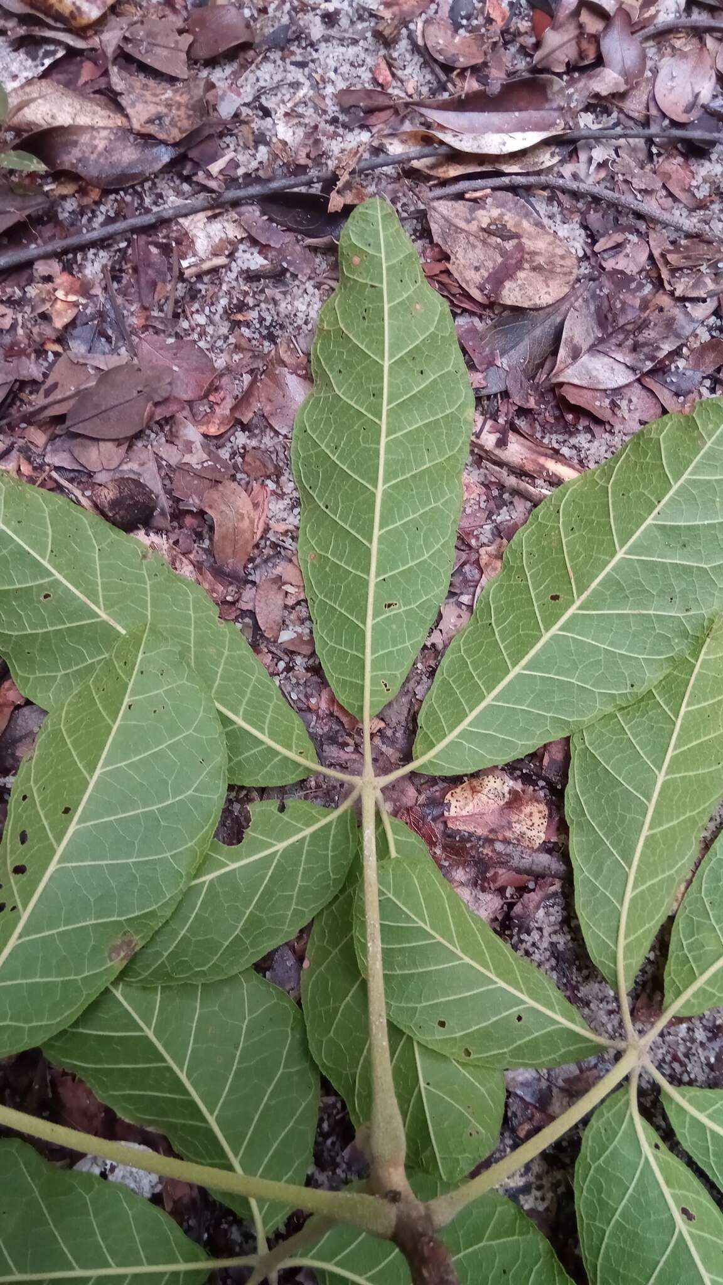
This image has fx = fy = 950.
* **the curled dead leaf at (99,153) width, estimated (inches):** 0.7
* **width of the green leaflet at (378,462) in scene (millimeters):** 48
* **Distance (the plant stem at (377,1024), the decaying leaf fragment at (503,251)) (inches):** 9.3
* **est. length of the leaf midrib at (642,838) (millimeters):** 109
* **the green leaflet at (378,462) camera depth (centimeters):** 26.3
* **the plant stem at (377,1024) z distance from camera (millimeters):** 227
